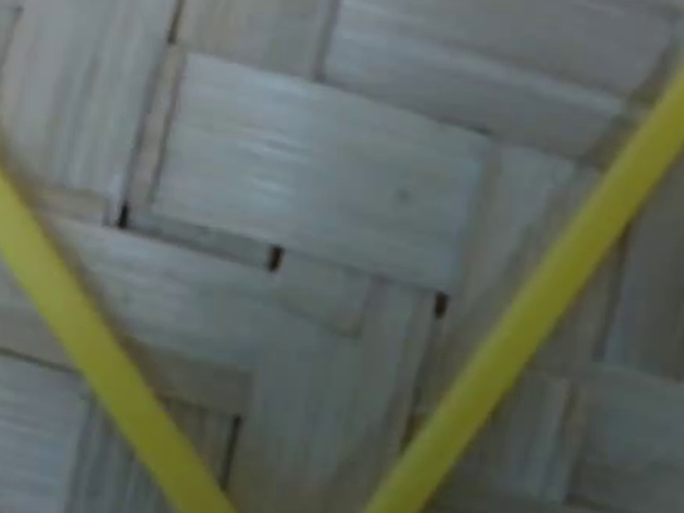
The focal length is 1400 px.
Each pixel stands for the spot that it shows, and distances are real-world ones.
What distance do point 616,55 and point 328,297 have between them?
0.031 meters

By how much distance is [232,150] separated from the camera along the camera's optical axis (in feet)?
0.376

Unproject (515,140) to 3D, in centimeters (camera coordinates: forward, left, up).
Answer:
(11.6, -1.4, 0.9)

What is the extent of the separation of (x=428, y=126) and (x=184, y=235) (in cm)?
2.2

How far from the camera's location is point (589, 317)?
0.378 ft

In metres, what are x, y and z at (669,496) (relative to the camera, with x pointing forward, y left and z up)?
(0.115, -0.027, -0.020)

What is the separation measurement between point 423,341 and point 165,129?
2.7 centimetres

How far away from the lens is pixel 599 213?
0.116 metres

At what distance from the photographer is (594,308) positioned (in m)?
0.116

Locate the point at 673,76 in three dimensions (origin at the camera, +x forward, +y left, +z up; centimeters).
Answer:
(11.8, -2.7, 1.5)

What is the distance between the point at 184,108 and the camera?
11.5 centimetres

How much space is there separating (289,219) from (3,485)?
32 millimetres

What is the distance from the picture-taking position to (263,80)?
0.116 meters

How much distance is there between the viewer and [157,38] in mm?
116

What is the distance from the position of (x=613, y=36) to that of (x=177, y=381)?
4.6cm

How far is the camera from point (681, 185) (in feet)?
0.386

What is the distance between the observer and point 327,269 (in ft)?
0.373

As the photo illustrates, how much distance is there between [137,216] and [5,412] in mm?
19
